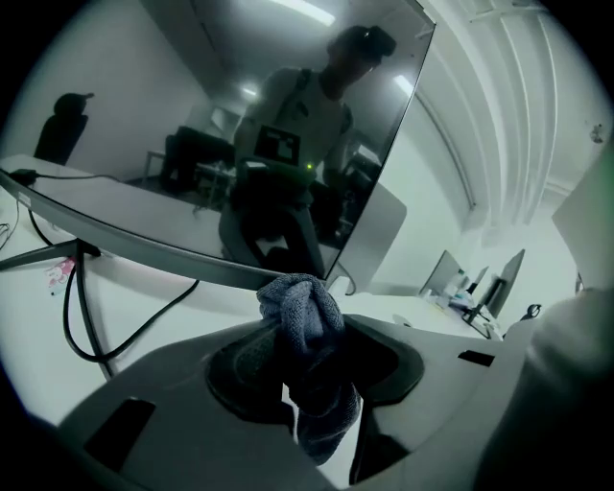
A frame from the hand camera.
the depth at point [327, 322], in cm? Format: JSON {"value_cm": 9.0}
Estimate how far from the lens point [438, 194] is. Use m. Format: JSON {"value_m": 0.779}
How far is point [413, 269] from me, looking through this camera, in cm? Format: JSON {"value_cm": 95.8}
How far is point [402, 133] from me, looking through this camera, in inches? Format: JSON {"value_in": 20.6}
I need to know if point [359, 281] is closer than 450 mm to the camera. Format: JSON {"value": true}
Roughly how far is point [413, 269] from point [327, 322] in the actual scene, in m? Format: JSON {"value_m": 1.170}
